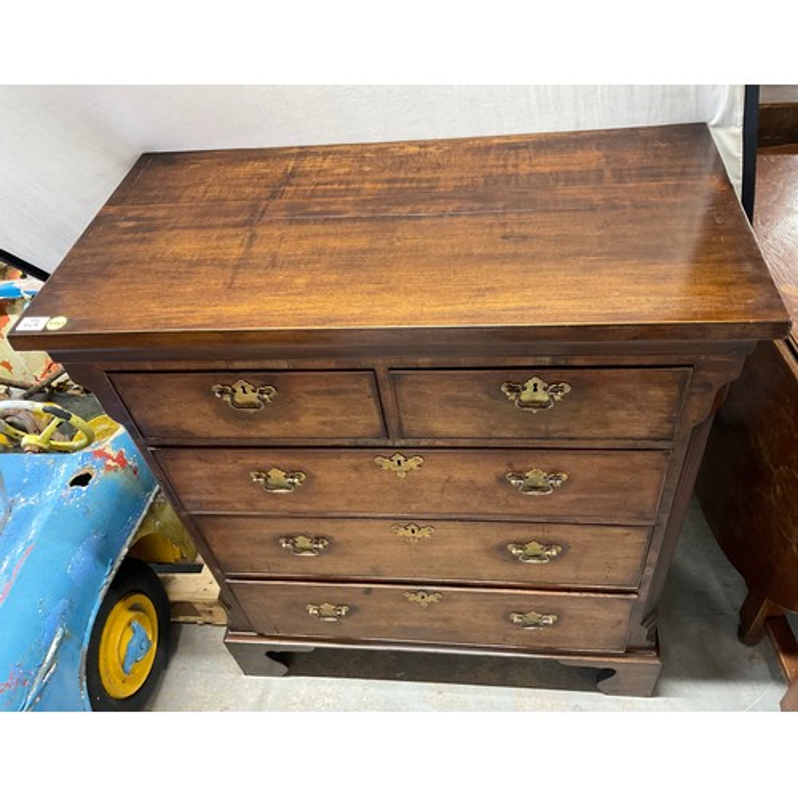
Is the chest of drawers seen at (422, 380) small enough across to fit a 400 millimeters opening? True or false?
False.
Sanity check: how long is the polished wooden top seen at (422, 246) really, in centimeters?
Somewhere around 92.3 centimeters.
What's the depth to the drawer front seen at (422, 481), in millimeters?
The drawer front seen at (422, 481) sits about 1380 millimeters away.
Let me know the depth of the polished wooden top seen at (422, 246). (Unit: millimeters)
The depth is 1278 millimeters.
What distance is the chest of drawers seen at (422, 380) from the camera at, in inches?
I'd say 49.2 inches.
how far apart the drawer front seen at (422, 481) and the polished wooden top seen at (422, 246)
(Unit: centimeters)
Roughly 33.4 centimeters in a straight line.
